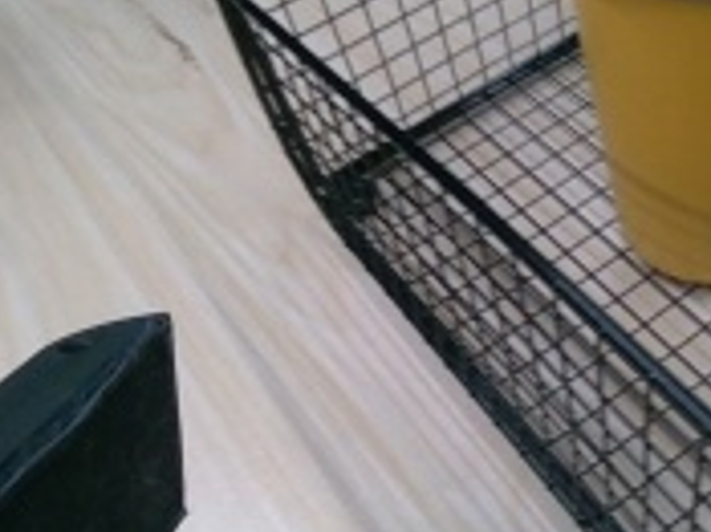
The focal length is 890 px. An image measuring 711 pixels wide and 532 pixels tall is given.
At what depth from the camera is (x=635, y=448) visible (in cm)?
23.9

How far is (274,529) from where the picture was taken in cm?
25.8

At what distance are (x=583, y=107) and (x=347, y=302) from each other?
0.12 m

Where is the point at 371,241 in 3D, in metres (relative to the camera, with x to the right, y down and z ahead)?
(0.007, -0.008, 0.314)

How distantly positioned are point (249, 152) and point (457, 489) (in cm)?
18.0

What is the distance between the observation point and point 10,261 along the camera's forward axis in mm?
369

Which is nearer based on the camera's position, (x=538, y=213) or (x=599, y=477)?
(x=599, y=477)

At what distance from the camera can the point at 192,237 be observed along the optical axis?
1.145 ft

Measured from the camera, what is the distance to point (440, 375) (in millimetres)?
276

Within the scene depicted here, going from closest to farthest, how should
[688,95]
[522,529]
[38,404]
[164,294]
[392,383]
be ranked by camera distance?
1. [38,404]
2. [688,95]
3. [522,529]
4. [392,383]
5. [164,294]

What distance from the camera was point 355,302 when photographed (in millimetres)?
305

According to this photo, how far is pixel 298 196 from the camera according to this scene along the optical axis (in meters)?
0.35

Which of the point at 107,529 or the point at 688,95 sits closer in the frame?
the point at 107,529

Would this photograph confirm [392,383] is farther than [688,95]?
Yes

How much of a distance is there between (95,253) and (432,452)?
0.550 ft

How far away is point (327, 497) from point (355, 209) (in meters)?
0.11

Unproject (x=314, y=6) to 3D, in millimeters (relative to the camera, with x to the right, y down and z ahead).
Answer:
(-18, -125, 433)

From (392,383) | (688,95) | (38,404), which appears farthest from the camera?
(392,383)

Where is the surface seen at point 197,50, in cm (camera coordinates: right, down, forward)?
(-7.3, -10.1, 43.2)

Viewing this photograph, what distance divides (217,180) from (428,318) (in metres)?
0.12

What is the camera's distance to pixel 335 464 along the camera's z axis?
0.27 meters

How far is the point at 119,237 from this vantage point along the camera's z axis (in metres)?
0.36
